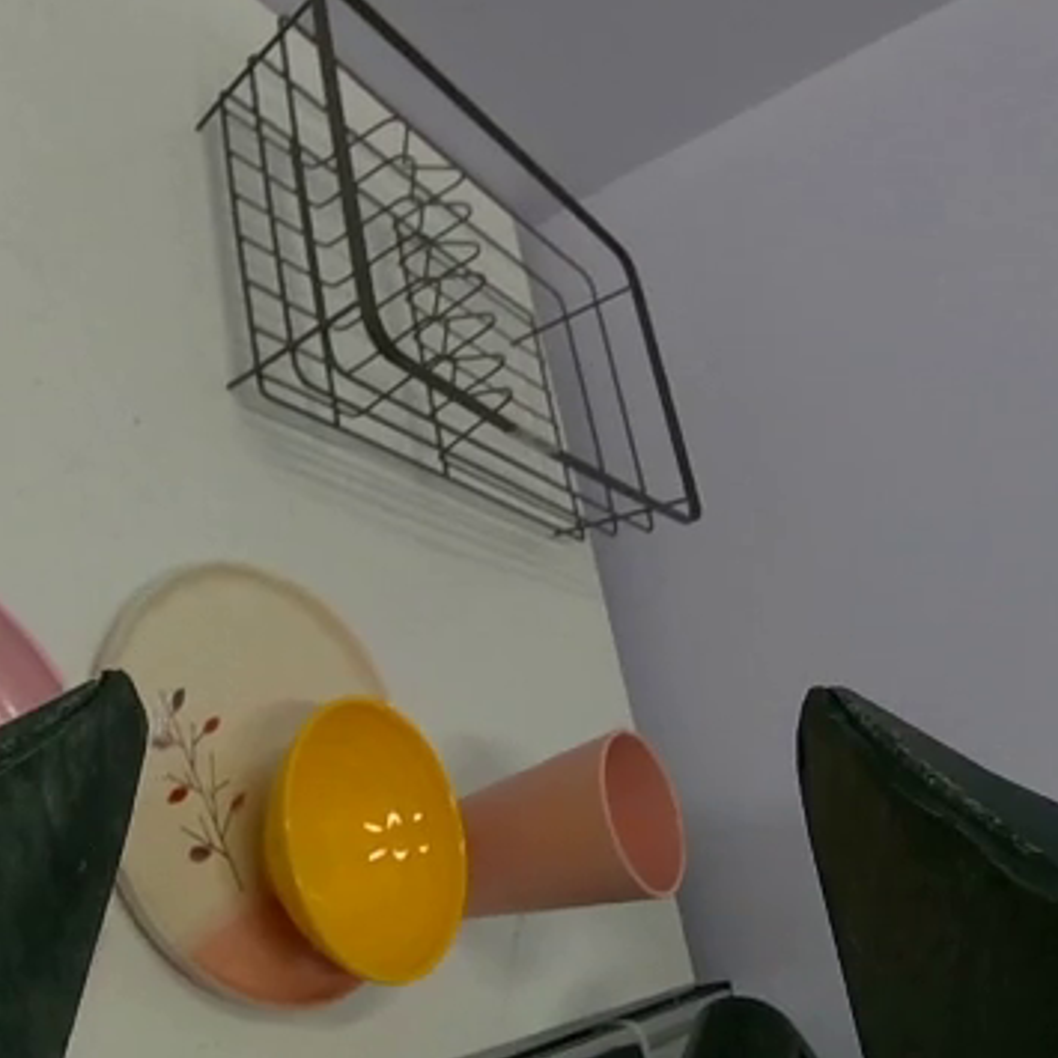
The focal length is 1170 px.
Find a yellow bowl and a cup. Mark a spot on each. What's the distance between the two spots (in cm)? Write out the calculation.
Yellow bowl: at (368, 856), depth ≈ 54.5 cm
Cup: at (570, 832), depth ≈ 56.7 cm
Offset across the image ≈ 9.6 cm
Depth offset = 56.7 - 54.5 = 2.2 cm
Total distance = √(offset across the image² + depth offset²) = √(9.6² + 2.2²) = 9.8 cm
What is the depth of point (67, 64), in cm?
60.3
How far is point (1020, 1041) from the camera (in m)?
0.084
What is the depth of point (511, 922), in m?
0.690
